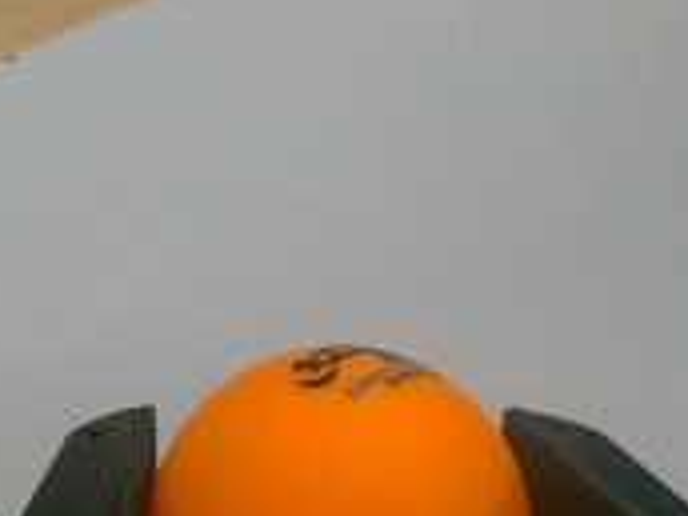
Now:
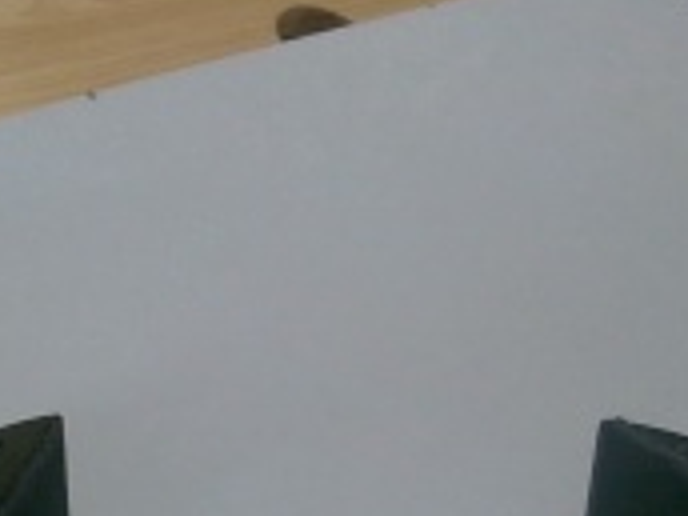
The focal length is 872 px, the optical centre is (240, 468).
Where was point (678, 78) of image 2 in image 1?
out of view
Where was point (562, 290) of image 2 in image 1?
[536, 192]
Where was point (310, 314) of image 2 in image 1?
[265, 256]
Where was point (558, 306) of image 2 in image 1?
[533, 209]
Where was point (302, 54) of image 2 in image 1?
out of view
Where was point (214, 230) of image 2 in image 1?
[154, 181]
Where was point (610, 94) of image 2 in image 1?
out of view
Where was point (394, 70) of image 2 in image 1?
out of view
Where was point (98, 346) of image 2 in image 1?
[43, 321]
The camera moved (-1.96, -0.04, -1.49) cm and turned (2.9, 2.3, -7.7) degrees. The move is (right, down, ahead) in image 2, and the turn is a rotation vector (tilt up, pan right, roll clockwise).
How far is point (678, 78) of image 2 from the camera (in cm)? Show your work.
In image 1: out of view, so can't triangulate
Depth ≈ 45.3 cm
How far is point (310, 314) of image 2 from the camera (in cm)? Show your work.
In image 1: (265, 256)
Lens distortion: small
With the camera's turn undone = (265, 256) rotated by (-2.9, -2.3, 7.7) degrees = (255, 305)
Parallax in x = 255 - 310 = -55 px
Pixels from centre = 255 - 240 = 15 px
Depth = (focal length * move right - pixels from centre * move ahead) / parallax = (872 * (-1.96) - 15 * (-1.49)) / (-55) = (-1709.12 - (-22.35)) / (-55) = -1686.77 / (-55) = 30.7 cm
